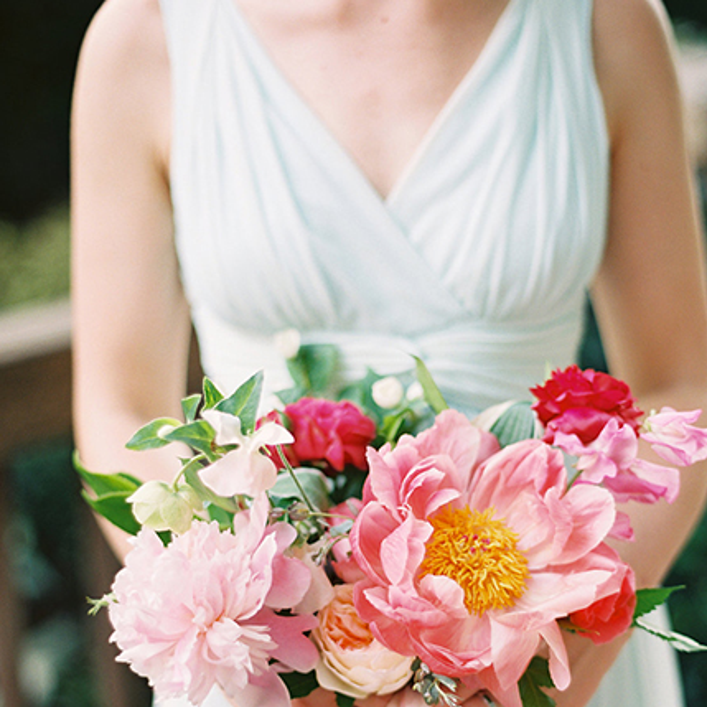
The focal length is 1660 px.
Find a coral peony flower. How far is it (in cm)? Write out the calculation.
Pixel: (477, 552)
Endpoints: (407, 437), (559, 684)
Span in the image = √((559 - 407)² + (684 - 437)²) = 290 px
Physical span ≈ 16.0 cm
Depth = focal length × physical span / span in the image = 1660 × 16.0 / 290 = 91.6 cm
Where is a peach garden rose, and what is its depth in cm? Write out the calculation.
Pixel: (355, 651)
Endpoints: (323, 608), (384, 692)
Span in the image = √((384 - 323)² + (692 - 608)²) = 104 px
Physical span ≈ 6.0 cm
Depth = focal length × physical span / span in the image = 1660 × 6.0 / 104 = 95.8 cm
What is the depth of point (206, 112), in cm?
116.5
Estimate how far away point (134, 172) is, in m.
1.176
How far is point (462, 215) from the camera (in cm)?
116.2
